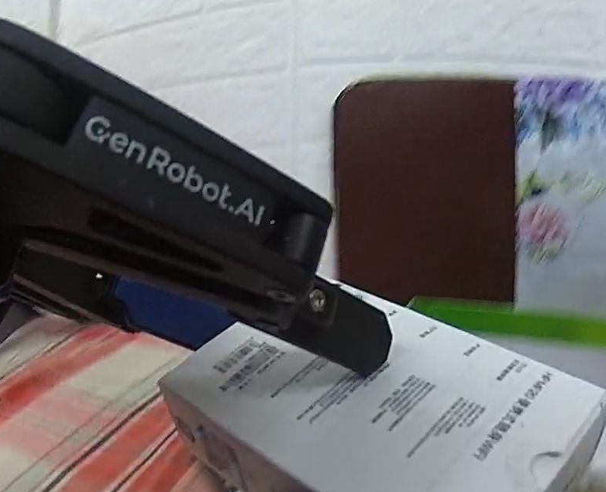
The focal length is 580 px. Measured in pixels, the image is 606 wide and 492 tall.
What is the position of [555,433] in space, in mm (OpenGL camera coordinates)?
(56, -41, -115)

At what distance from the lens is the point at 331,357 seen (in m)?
0.14

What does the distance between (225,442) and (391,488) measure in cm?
4.8

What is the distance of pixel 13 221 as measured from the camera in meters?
0.10

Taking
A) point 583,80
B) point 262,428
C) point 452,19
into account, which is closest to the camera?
point 262,428

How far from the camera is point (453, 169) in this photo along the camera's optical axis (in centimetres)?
47.7

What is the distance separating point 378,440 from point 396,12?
454mm

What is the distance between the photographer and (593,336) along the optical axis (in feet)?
1.14

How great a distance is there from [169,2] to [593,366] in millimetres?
539

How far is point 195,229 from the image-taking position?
9.0 cm

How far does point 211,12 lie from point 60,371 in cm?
37.4

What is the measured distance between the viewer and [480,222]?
1.552ft

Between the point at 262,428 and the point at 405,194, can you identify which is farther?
the point at 405,194

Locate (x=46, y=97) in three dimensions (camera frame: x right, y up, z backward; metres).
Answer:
(-0.039, 0.024, -0.078)

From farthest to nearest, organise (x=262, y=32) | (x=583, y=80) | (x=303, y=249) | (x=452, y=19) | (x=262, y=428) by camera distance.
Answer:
(x=262, y=32) > (x=452, y=19) > (x=583, y=80) > (x=262, y=428) > (x=303, y=249)

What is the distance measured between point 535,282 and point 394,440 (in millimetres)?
381

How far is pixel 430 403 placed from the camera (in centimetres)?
13.0

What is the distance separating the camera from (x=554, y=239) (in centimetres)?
44.8

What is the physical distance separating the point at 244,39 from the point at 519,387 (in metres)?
0.50

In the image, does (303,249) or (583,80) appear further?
(583,80)

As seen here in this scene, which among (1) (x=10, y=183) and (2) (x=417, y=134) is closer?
(1) (x=10, y=183)

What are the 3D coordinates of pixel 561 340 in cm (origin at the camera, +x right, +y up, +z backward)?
(17.5, -6.1, -35.8)

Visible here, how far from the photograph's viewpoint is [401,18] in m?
0.49
